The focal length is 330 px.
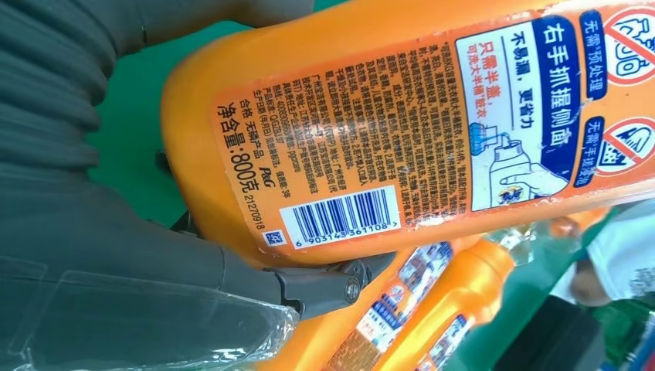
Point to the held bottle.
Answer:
[401,123]

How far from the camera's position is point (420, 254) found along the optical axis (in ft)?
0.90

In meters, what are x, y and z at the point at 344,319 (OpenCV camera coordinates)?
(0.013, 0.093, 0.238)

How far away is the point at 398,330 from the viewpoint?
0.879 ft

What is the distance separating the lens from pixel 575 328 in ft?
2.08

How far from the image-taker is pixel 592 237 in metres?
0.72

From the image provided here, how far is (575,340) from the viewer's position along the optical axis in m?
0.62

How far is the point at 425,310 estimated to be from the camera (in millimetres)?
319

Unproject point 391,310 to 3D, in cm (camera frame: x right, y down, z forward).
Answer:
(5.1, 9.5, 26.0)

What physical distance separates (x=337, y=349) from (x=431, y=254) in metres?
0.11

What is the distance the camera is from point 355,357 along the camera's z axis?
0.25 meters

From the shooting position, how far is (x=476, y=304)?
1.112ft
